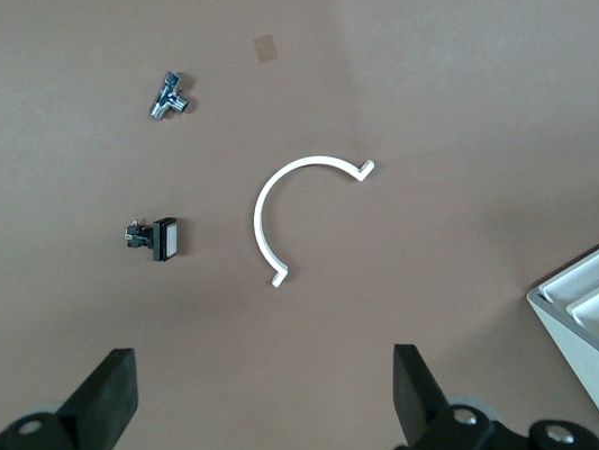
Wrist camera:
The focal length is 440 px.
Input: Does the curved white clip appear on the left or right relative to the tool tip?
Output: Right.
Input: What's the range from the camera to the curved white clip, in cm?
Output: 53.6cm.
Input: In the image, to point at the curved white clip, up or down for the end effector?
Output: Up.
